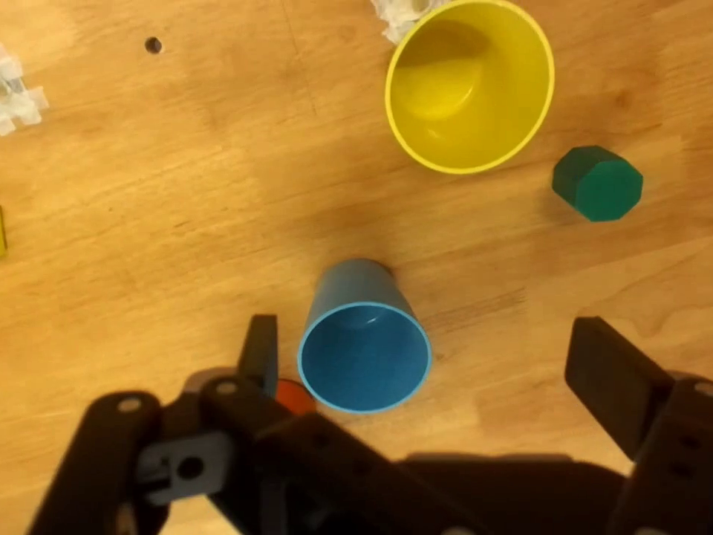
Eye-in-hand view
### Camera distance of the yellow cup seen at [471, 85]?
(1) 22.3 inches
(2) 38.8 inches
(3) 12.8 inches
(3)

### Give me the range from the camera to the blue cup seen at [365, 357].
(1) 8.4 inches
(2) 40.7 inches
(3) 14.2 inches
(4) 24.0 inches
(3)

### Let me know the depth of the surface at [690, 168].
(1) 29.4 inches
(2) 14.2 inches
(2)

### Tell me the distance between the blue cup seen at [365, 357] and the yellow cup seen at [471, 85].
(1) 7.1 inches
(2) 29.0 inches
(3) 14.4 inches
(1)

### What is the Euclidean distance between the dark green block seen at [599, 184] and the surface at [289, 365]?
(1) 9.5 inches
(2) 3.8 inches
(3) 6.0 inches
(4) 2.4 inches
(1)

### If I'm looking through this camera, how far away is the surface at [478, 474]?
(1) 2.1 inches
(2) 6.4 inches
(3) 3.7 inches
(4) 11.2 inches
(3)

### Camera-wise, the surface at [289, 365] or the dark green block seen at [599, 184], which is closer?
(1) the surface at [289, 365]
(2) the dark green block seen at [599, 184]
(2)

